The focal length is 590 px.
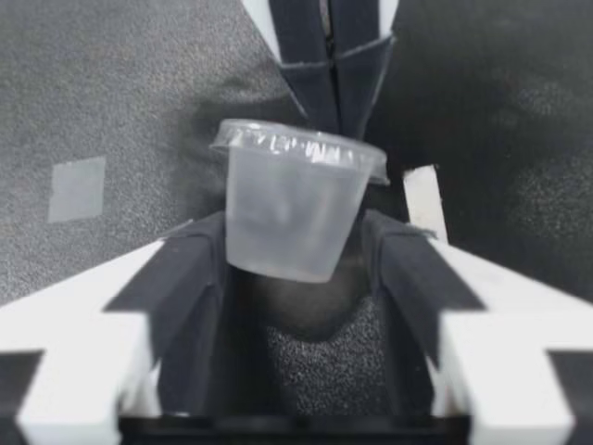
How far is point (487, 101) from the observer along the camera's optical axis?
0.171 meters

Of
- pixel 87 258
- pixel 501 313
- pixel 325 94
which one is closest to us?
pixel 501 313

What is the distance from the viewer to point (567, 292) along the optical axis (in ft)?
0.485

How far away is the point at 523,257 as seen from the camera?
0.153m

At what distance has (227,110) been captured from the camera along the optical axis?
18.8 cm

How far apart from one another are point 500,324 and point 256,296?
10.4 cm

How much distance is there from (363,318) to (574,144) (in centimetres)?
7.5

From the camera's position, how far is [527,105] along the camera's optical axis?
16.8 cm

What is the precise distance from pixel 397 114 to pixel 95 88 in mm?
103

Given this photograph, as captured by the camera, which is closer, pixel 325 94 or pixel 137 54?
pixel 325 94

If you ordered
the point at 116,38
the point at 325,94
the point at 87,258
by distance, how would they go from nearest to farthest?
the point at 325,94, the point at 87,258, the point at 116,38

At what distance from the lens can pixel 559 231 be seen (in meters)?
0.154

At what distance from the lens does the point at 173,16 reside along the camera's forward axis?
206 mm

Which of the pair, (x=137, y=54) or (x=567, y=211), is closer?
(x=567, y=211)

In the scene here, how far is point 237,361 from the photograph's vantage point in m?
0.160

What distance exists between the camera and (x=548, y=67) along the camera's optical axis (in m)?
0.171

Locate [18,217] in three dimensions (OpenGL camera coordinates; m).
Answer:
(-0.088, 0.004, -0.189)

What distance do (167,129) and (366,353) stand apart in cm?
9.5

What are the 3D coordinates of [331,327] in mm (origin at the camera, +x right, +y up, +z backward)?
(10, -26, -158)

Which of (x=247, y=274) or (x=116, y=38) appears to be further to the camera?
(x=116, y=38)

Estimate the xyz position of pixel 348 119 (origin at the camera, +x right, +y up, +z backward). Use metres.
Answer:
(0.014, 0.029, -0.151)

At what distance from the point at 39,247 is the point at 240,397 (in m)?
0.081

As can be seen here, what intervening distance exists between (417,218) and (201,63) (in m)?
0.089
